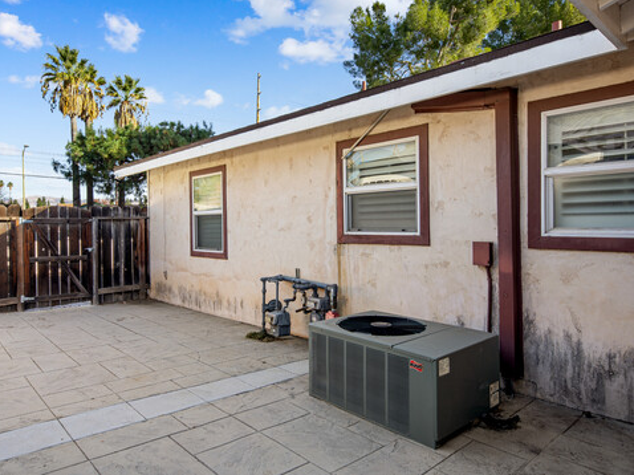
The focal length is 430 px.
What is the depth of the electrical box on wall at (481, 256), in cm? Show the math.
Edge pixels: (482, 241), (482, 267)
Actual size ≈ 20.9 cm
Apparent size = 267 - 241 = 26 px
Depth = focal length × actual size / apparent size = 430 × 20.9 / 26 = 345.7 cm
